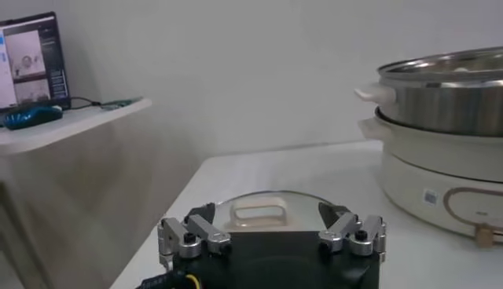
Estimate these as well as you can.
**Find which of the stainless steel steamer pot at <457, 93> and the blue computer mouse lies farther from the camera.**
From the camera's viewpoint, the farther of the stainless steel steamer pot at <457, 93> and the blue computer mouse is the blue computer mouse.

